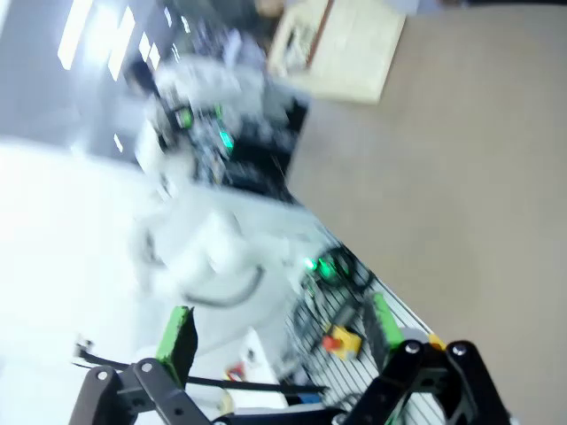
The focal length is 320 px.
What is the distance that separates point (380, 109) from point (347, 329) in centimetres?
59.5

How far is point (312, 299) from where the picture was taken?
1.009 meters

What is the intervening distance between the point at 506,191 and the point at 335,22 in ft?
1.631

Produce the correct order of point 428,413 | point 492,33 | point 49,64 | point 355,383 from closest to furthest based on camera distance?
point 492,33 → point 428,413 → point 355,383 → point 49,64

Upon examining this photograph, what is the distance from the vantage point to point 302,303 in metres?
1.083

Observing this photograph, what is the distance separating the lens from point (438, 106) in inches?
21.47

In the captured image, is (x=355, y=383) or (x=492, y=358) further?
(x=355, y=383)

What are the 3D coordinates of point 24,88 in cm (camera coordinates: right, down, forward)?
(-183.0, -92.0, 159.4)

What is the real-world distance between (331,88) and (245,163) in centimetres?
181.7

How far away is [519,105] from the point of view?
0.382 metres

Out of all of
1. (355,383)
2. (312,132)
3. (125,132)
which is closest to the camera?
(355,383)

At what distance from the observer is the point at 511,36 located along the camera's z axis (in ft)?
1.267

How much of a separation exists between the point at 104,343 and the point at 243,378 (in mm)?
938

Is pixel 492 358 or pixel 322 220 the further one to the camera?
pixel 322 220

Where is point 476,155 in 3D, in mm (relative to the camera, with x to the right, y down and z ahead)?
(316, -105, 457)

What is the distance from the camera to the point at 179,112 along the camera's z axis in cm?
77.1

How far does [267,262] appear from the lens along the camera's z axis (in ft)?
3.156

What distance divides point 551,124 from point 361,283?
645mm

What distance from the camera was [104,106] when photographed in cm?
334.1

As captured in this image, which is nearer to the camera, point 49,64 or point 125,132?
point 49,64

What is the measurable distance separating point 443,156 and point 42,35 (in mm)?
2545

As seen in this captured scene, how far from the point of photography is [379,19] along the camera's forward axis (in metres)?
0.640

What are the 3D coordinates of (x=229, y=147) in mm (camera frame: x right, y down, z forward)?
(-426, -558, 2429)
